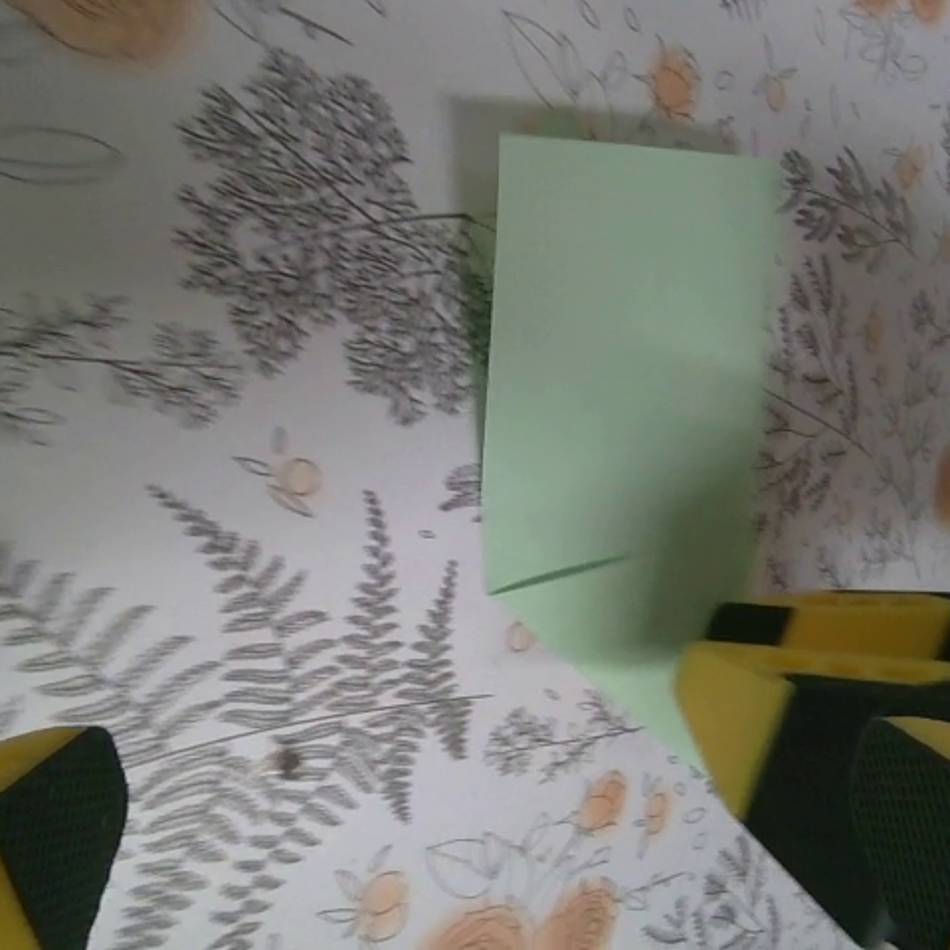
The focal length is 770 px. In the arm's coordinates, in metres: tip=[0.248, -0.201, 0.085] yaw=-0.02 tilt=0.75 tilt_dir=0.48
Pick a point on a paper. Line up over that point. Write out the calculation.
Paper: pixel (634, 252)
Where the gripper would land: (252, 623)
Gap right in the image ≈ 0.101 m
Gap up in the image ≈ 0.077 m
Image right, in the arm's axes = (cos(yaw), sin(yaw)) = (cos(-0.02), sin(-0.02)) = (1.000, -0.020)
Image up, in the arm's axes = (-sin(yaw), cos(yaw)) = (0.020, 1.000)
Move = gap right × image right + gap up × image up = 0.101 × (1.000, -0.020) + 0.077 × (0.020, 1.000) = (0.103, 0.075) m
Goal = tip + move = (0.248, -0.201) + (0.103, 0.075) = (0.351, -0.126) m
Distance to move = √(0.103² + 0.075²) = 0.127 m
Lined up already (within 0.02 m)? 0.127 ≥ 0.02, so no
